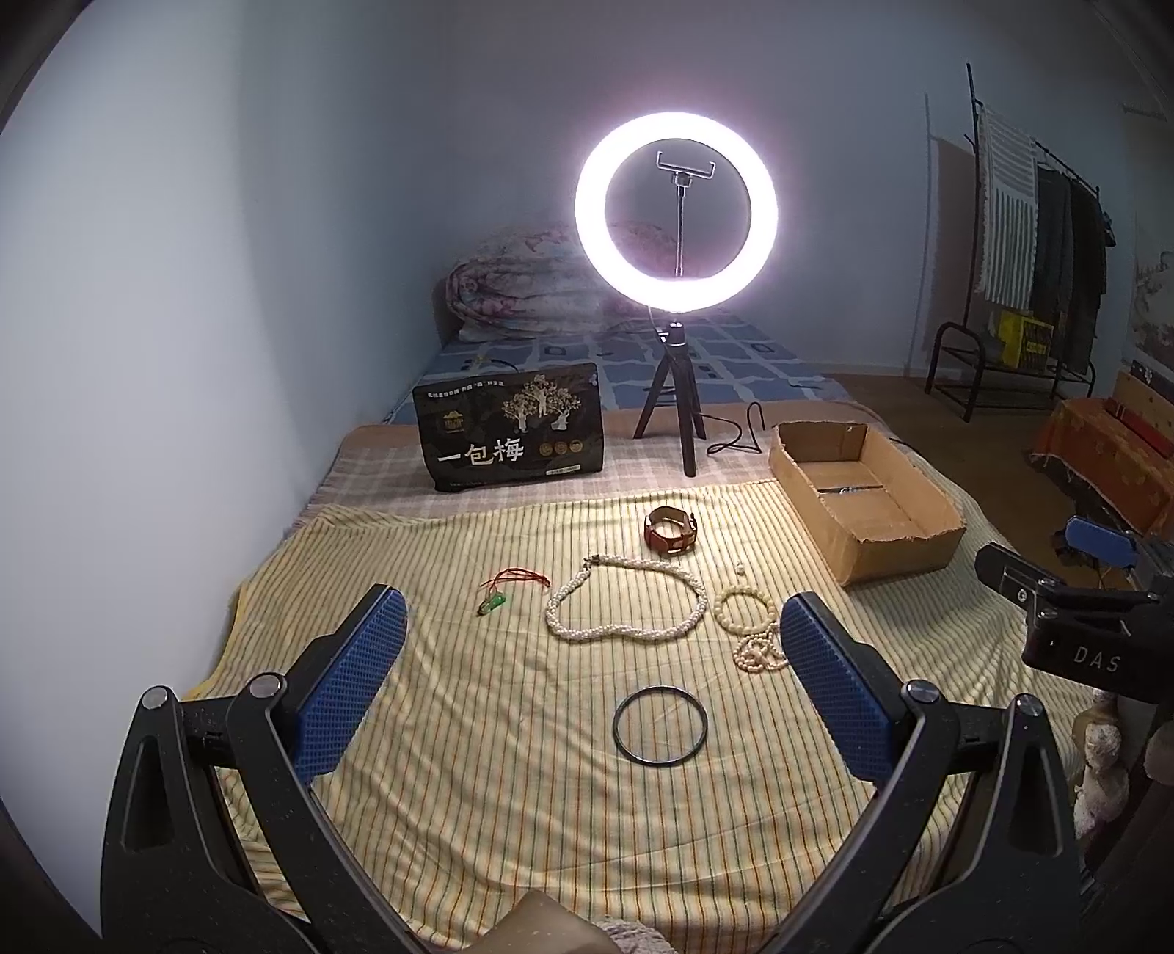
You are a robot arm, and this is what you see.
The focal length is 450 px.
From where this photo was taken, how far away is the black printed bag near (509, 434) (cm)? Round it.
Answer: 58 cm
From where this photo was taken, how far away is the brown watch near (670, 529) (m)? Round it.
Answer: 0.50 m
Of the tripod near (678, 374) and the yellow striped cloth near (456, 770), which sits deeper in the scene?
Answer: the tripod
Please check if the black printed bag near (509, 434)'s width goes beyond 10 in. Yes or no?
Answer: no
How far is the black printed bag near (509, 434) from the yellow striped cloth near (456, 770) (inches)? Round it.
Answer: 16 in
